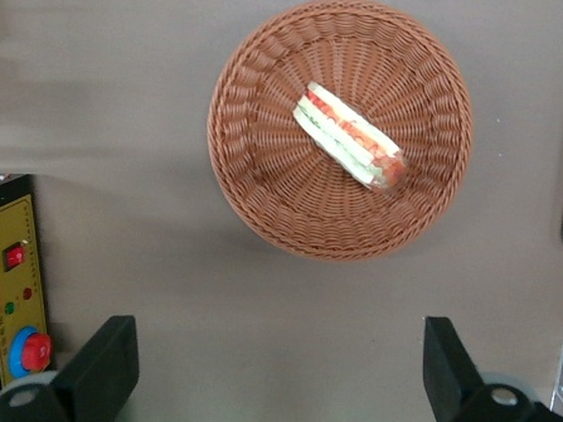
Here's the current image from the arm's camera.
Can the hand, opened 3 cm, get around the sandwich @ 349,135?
Nope

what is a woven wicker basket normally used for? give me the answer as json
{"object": "wicker basket", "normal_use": "holding, serving or carrying things like bread, fruit or other food"}

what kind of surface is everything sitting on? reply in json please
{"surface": "flat, smooth surface", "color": "grey"}

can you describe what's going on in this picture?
a round brown wicker basket sits on a plain grey surface with a wrapped sandwich in it. at the left edge there's part of a yellow and black control box with a red button on a blue base. two dark gripper fingers poke in from the bottom corners.

